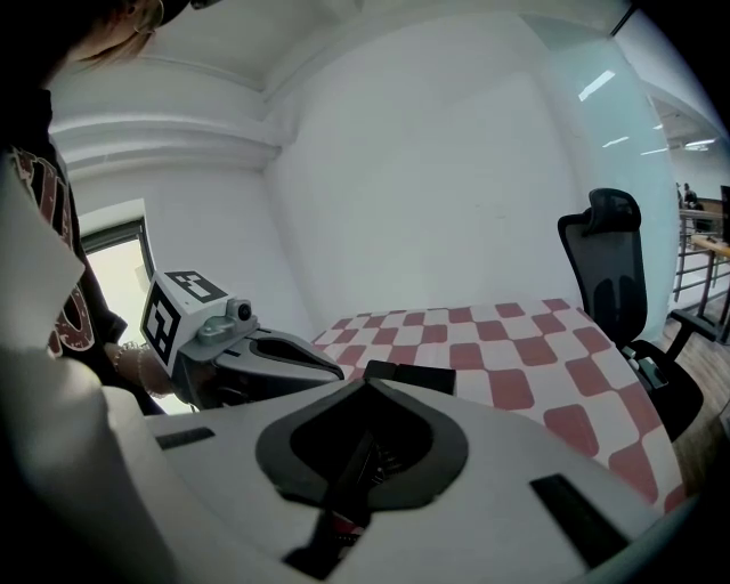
Checking: how far is point [246, 334] from my camera right now? Roughly is fine. Answer in a sentence.
Answer:
Point [246, 334] lies at roughly 15 cm from the camera.
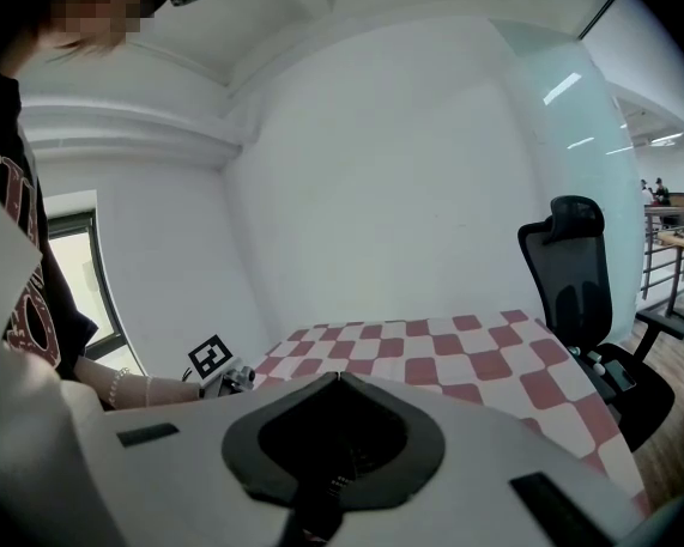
Checking: how far is point [205, 243] from my camera right now? Roughly is fine. Answer in a sentence.
Answer:
Point [205, 243] lies at roughly 124 cm from the camera.
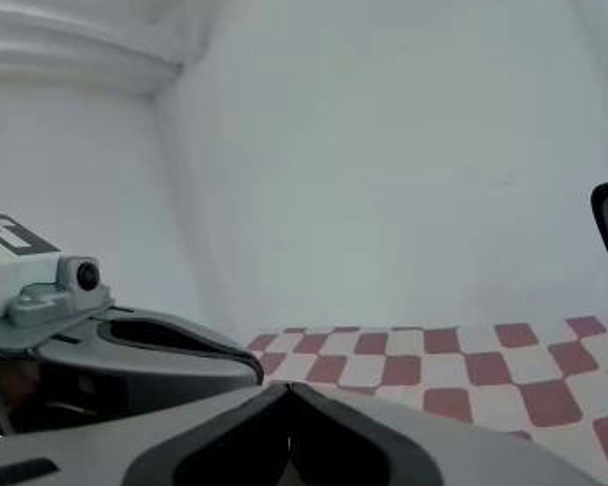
Checking: how far is point [198, 250] from my camera right now? Roughly is fine. Answer in a sentence.
Answer:
Point [198, 250] lies at roughly 156 cm from the camera.
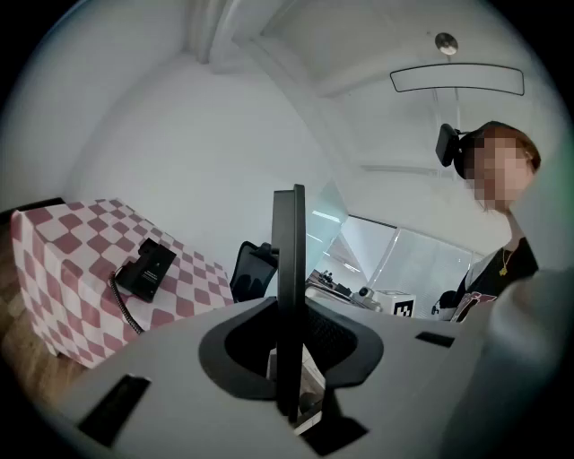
Checking: how far is point [386, 251] from my camera right now? Roughly is fine. Answer in a sentence.
Answer:
Point [386, 251] lies at roughly 154 cm from the camera.
